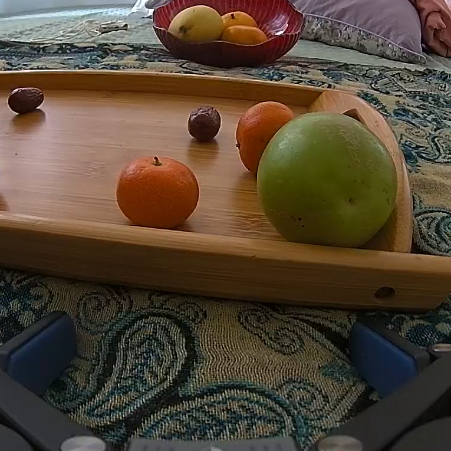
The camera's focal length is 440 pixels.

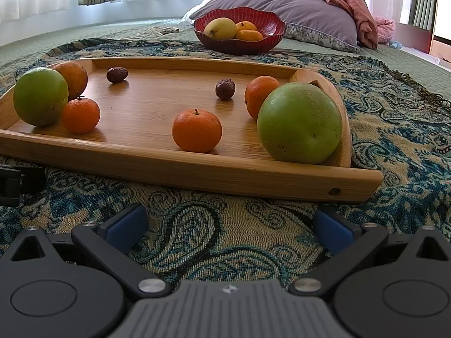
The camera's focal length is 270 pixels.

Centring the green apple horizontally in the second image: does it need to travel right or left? left
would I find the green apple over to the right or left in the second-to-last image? right
